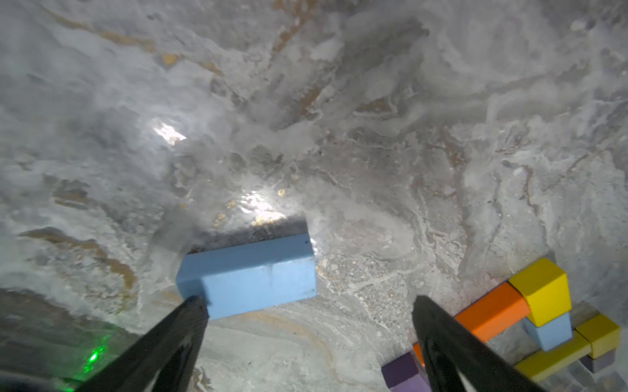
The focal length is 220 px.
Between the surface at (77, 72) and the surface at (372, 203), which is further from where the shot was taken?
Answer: surface at (372, 203)
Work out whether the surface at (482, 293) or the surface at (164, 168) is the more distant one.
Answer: surface at (482, 293)
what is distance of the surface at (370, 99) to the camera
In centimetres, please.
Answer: 8.9
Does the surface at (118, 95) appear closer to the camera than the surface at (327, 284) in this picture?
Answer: yes
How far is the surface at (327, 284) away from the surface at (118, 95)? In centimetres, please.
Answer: 12.8
